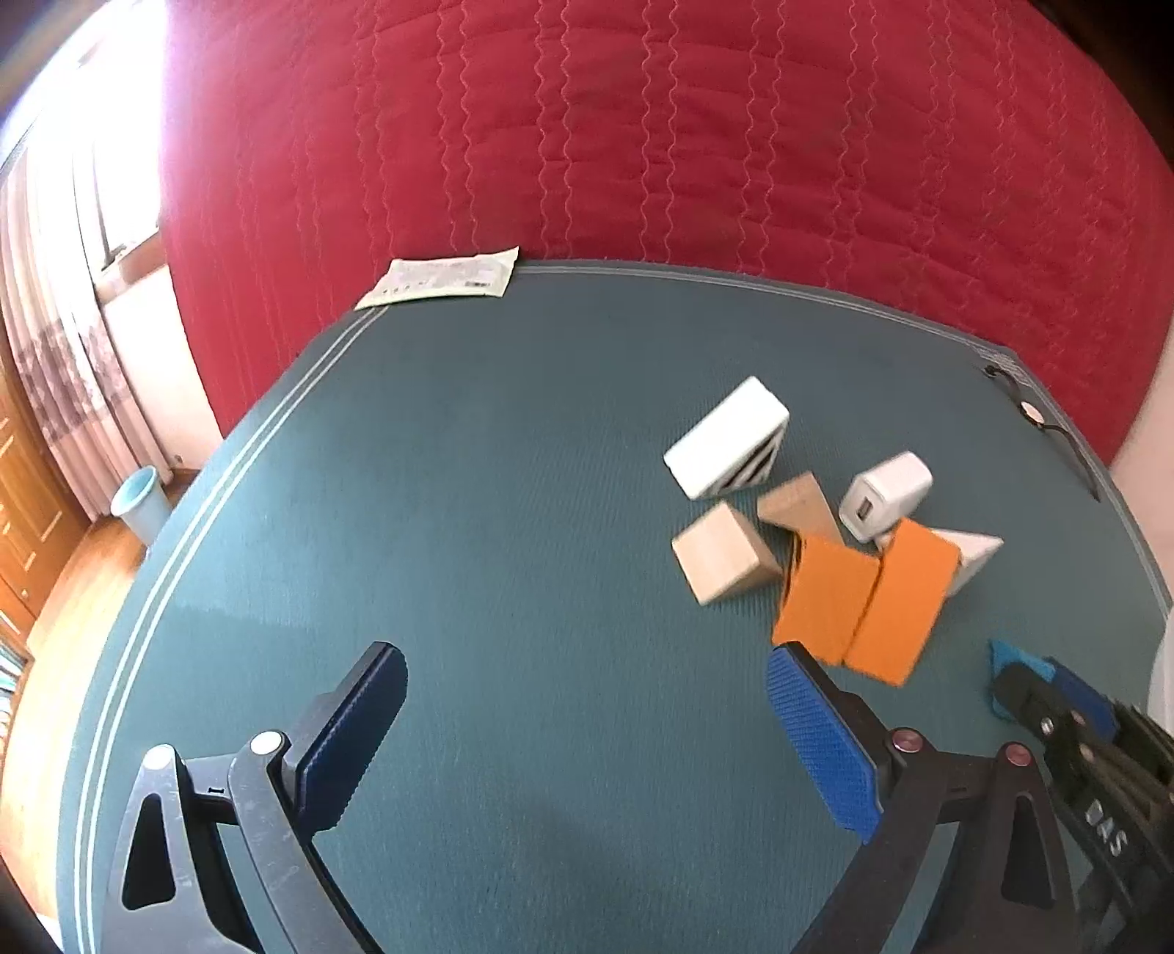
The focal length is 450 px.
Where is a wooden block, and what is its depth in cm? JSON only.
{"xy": [723, 557], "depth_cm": 16.1}
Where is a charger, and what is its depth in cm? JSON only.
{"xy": [885, 495], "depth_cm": 15.9}
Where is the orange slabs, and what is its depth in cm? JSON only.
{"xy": [858, 601], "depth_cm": 13.9}
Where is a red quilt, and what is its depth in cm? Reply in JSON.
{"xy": [660, 132], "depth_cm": 30.6}
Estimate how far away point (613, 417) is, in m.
0.235
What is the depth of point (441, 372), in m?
0.270
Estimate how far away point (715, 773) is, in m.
0.122
